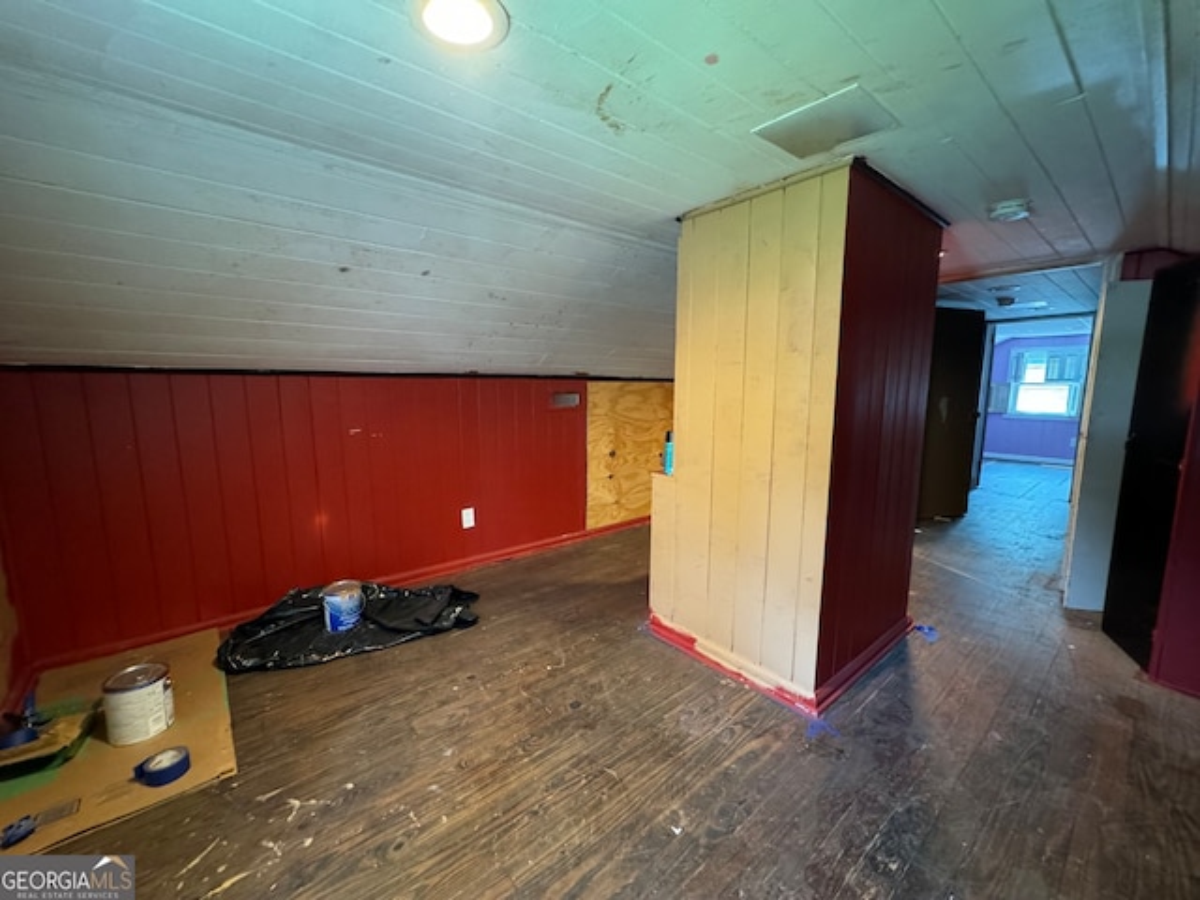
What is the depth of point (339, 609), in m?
2.367
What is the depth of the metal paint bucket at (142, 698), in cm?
165.2
